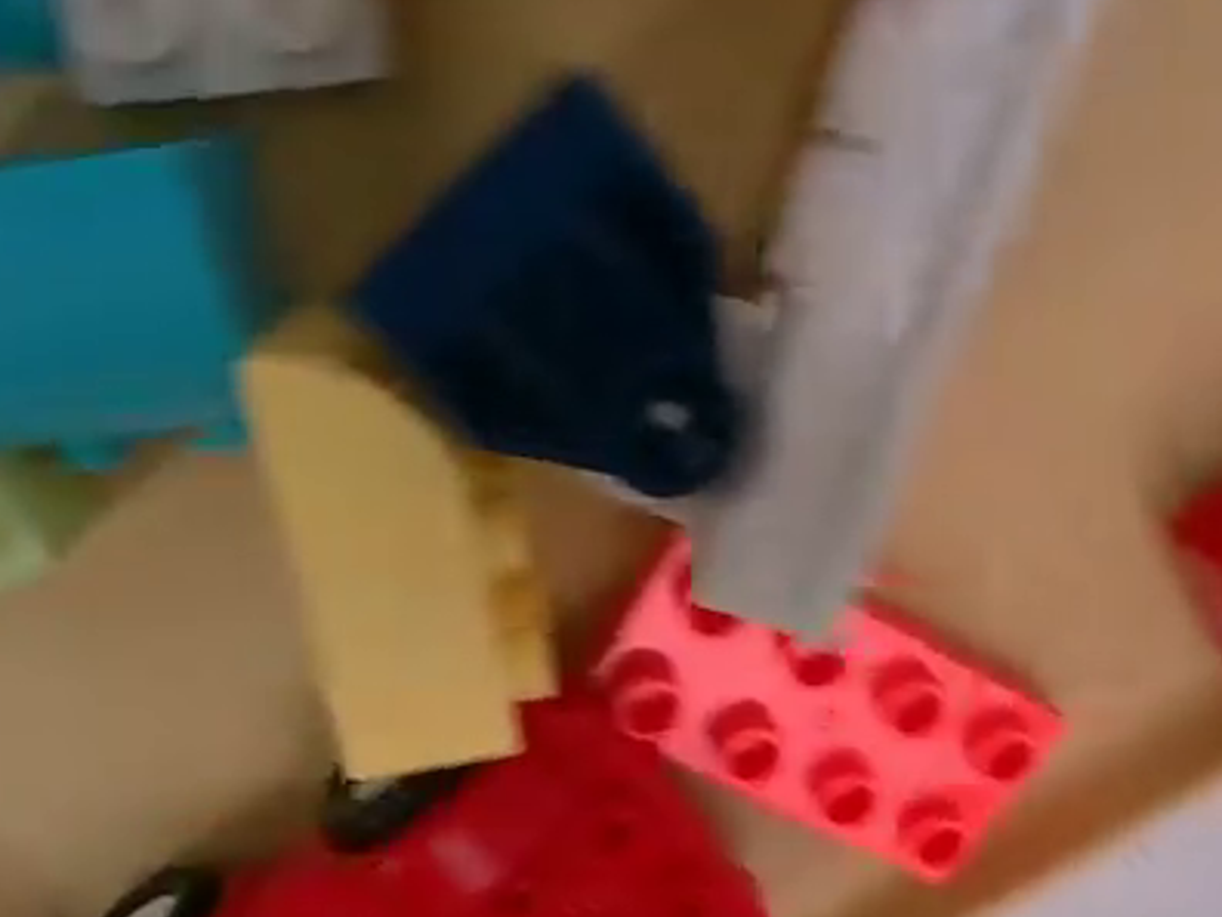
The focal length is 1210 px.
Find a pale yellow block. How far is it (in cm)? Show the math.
Pixel: (384, 563)
Edge pixels: (295, 577), (519, 516)
Apparent span = √((519 - 295)² + (577 - 516)²) = 232 px
Real span ≈ 2.5 cm
Distance from the camera = focal length × real span / apparent span = 1210 × 2.5 / 232 = 13.0 cm
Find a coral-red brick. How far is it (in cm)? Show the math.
Pixel: (828, 717)
Edge pixels: (774, 809), (875, 607)
Apparent span = √((875 - 774)² + (809 - 607)²) = 226 px
Real span ≈ 3.2 cm
Distance from the camera = focal length × real span / apparent span = 1210 × 3.2 / 226 = 17.1 cm
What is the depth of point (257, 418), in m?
0.122
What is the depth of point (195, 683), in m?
0.166
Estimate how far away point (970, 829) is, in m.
0.175
